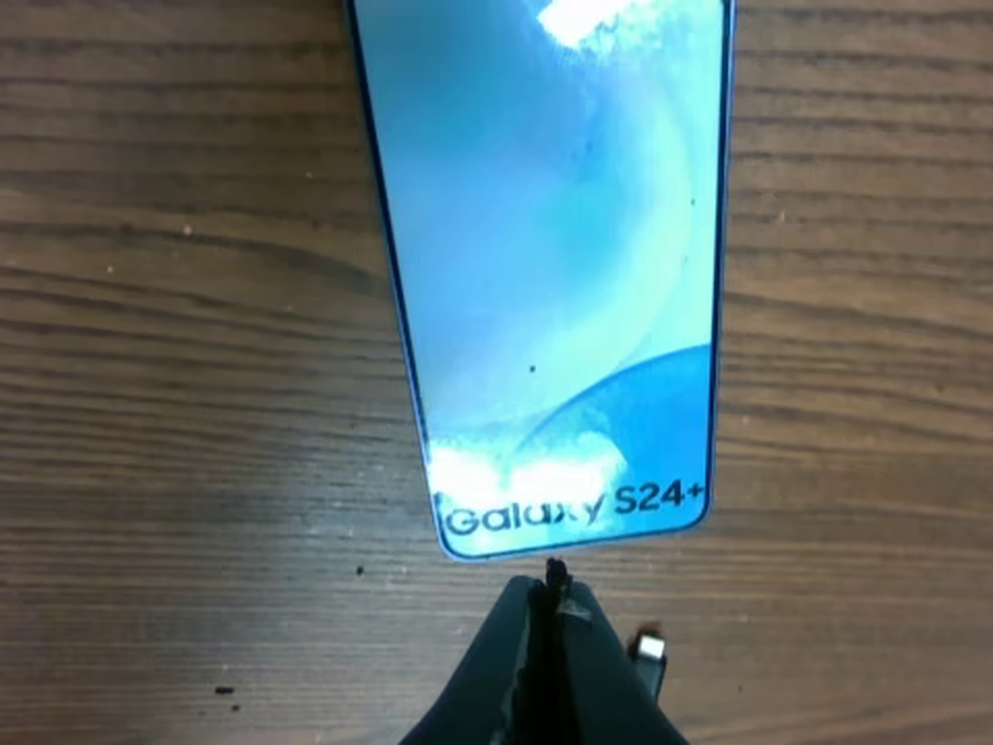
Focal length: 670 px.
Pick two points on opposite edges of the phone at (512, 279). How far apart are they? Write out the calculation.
Real span ~ 7.4 cm
Opposite edges: (396, 279), (720, 279)
Span in pixels = 720 - 396 = 324 px
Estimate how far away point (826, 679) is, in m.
0.238
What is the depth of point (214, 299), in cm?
15.1
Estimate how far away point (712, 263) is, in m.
0.155
